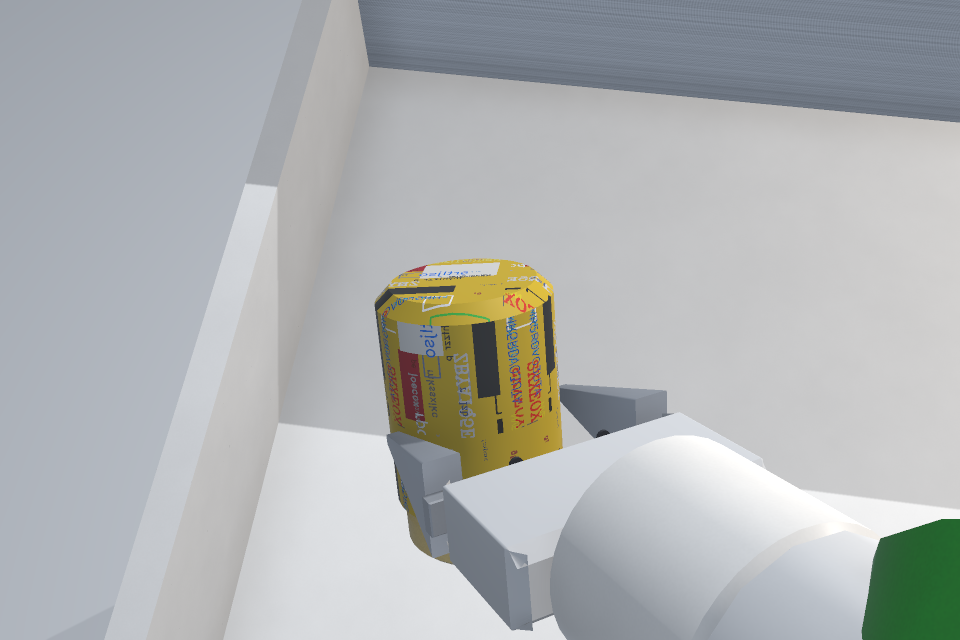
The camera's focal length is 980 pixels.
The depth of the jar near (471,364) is 34.7 cm.
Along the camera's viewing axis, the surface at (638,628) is 23.4 cm out.
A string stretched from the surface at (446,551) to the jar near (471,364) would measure 6.6 cm.
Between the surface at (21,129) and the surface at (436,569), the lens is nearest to the surface at (436,569).
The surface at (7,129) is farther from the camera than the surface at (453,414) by 162.7 cm.
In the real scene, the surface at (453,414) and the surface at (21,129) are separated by 191.5 cm, point to point.
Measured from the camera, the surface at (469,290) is 35.9 cm away.
